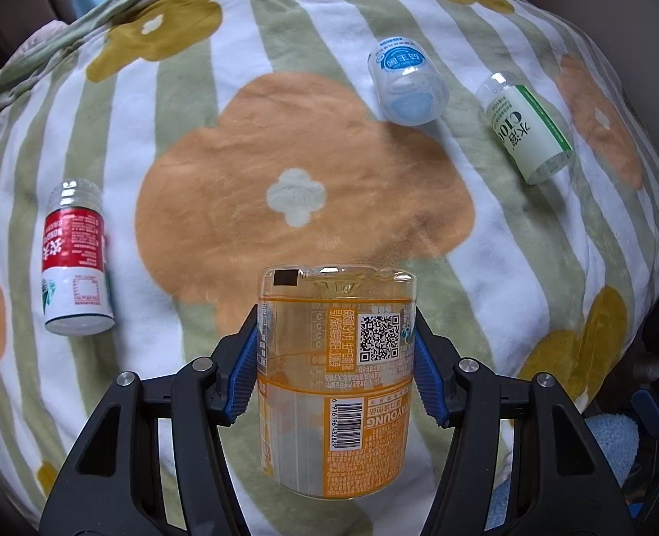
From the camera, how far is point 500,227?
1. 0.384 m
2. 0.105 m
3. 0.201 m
3.

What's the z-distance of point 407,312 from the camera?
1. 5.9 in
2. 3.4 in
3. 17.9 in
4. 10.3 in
2.

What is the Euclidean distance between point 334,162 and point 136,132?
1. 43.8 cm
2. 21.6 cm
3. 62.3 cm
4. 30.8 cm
2.

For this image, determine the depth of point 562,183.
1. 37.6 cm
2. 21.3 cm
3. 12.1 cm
2.

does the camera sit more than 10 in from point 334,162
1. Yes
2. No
2.

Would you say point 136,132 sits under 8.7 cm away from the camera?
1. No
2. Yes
1.

